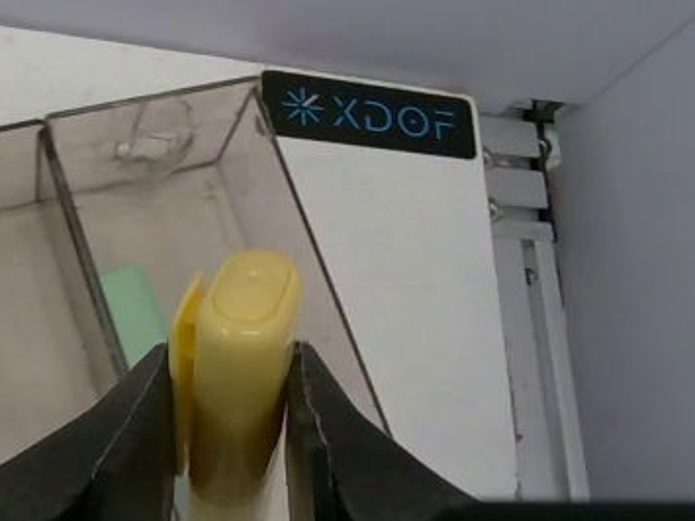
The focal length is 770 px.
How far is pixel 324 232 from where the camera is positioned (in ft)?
1.13

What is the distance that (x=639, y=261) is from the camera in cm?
38.4

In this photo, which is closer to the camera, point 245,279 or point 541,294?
point 245,279

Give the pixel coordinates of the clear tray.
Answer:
(87, 212)

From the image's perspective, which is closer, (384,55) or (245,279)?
(245,279)

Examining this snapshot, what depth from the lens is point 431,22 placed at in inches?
13.99

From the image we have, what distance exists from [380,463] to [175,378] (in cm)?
4.7

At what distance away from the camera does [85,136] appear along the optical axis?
0.861 ft

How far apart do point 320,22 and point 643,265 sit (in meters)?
0.19

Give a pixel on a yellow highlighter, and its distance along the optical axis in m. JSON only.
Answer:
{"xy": [241, 322], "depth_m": 0.111}

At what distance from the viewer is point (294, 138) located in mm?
355

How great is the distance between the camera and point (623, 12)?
14.11 inches

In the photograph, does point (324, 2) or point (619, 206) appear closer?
point (324, 2)

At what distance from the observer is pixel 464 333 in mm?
357

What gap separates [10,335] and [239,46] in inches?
6.59

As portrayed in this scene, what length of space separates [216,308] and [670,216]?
30.7 centimetres

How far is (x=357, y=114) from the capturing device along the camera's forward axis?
373mm

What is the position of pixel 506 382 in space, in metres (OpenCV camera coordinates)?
(0.071, 0.056, 0.358)

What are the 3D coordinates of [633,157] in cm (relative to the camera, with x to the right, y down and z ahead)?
(13.9, -5.0, 39.4)
